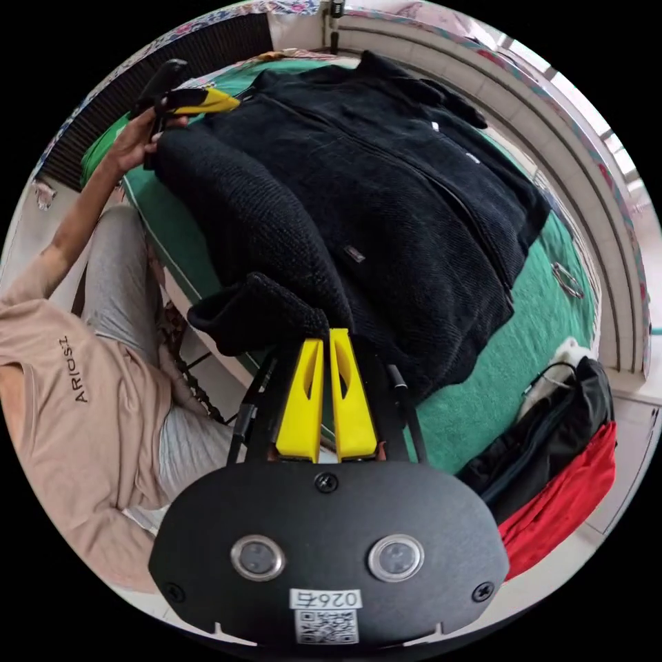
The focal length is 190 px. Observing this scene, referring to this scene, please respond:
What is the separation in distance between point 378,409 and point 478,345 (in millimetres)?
218

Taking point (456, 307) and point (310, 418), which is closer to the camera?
point (310, 418)

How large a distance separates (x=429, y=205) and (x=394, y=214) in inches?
2.28

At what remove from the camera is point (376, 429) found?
6.5 centimetres

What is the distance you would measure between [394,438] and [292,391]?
0.045m

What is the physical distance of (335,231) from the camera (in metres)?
0.208

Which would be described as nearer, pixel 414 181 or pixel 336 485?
pixel 336 485

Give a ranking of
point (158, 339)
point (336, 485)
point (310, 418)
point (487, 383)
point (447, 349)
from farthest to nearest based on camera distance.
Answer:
point (158, 339) > point (487, 383) > point (447, 349) > point (310, 418) > point (336, 485)

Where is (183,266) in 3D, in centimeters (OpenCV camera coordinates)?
(-20.9, -9.7, 21.3)

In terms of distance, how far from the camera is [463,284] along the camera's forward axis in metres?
0.207

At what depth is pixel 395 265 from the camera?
19.3cm

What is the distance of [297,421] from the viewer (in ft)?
0.223

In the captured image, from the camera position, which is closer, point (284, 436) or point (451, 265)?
point (284, 436)

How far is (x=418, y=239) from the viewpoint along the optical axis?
0.640ft

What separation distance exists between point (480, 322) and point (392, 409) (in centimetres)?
22.5

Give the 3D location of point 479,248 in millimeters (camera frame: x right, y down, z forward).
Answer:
(198, -118, 202)

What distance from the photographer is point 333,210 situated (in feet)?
0.674

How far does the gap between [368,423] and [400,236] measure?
0.661ft

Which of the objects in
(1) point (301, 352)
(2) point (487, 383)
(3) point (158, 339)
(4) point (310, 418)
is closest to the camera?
(4) point (310, 418)

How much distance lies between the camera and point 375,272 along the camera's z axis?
19.9 cm

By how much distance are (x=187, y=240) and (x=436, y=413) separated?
1.402 feet

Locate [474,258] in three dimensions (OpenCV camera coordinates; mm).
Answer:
(187, -103, 205)

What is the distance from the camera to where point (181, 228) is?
0.701 ft
